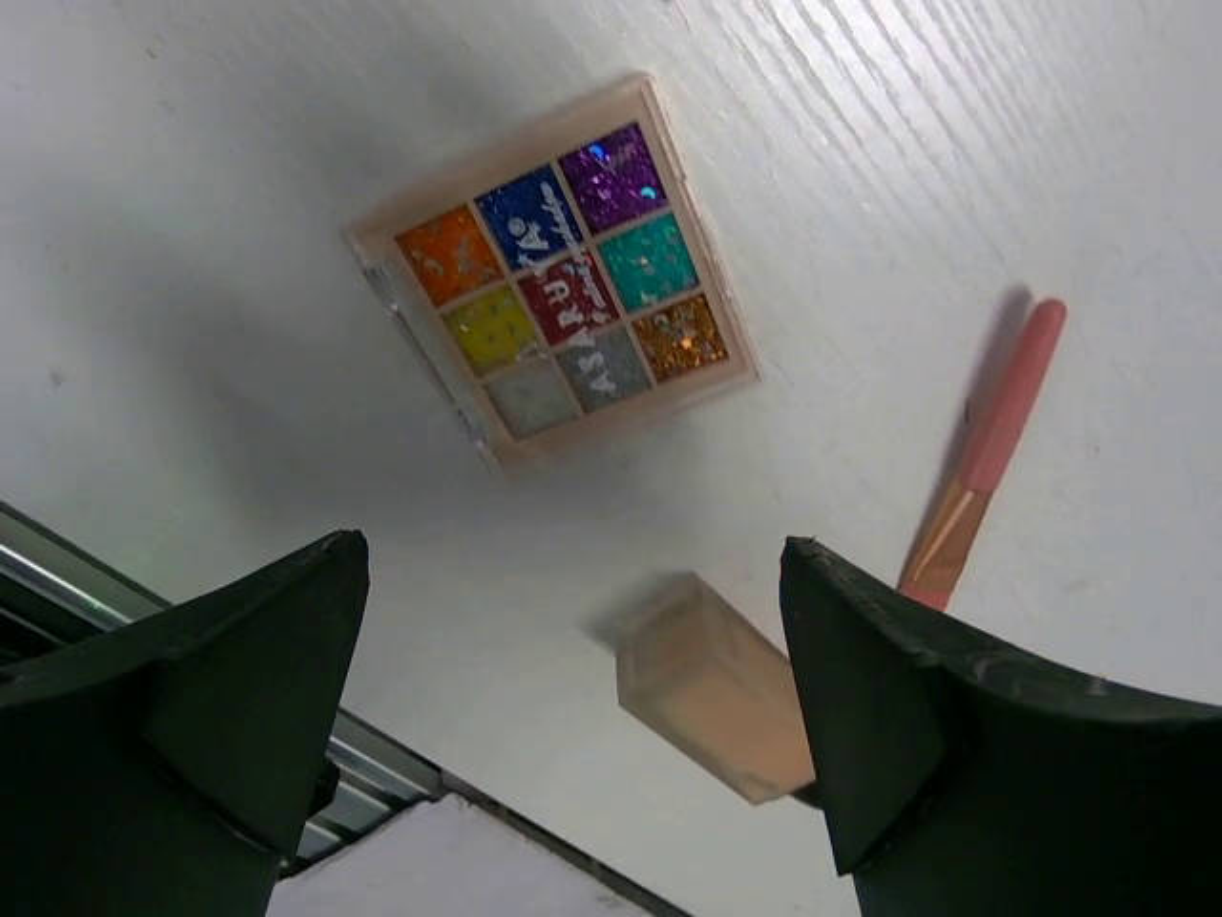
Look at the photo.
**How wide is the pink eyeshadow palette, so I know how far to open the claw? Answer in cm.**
The pink eyeshadow palette: about 7.1 cm.

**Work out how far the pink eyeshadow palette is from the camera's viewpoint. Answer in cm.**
About 16.6 cm from the camera.

